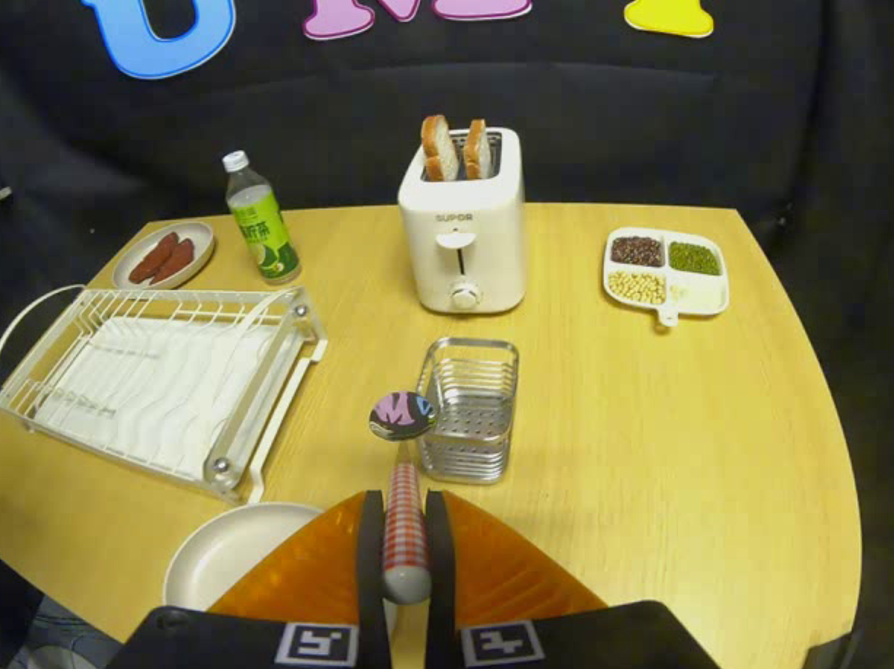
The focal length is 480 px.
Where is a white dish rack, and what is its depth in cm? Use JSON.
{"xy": [155, 381], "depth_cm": 51.1}
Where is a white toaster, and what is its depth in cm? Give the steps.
Location: (465, 216)
Endpoints: (404, 226), (524, 217)
Span in the image = sqrt((524 - 404)^2 + (226 - 217)^2) = 120 px
True span ≈ 12.0 cm
Distance = focal length * true span / span in the image = 480 * 12.0 / 120 = 48.0 cm
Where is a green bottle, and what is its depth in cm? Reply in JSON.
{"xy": [253, 194], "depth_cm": 56.1}
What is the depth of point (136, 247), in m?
0.786
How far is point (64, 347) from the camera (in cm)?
59.7
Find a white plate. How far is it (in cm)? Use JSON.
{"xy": [194, 231], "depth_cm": 79.4}
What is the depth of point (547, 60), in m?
0.611
